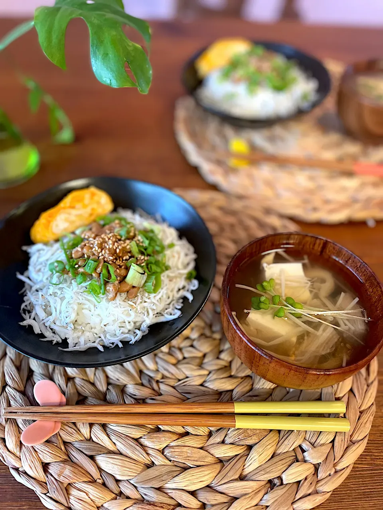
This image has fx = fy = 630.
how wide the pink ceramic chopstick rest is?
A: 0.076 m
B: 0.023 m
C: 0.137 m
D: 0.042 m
B
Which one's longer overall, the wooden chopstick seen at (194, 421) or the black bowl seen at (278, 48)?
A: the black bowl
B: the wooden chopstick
B
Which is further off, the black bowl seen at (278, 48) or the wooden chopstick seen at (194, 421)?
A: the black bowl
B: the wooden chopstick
A
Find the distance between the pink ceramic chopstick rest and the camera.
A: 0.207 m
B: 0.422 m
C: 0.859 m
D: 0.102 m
B
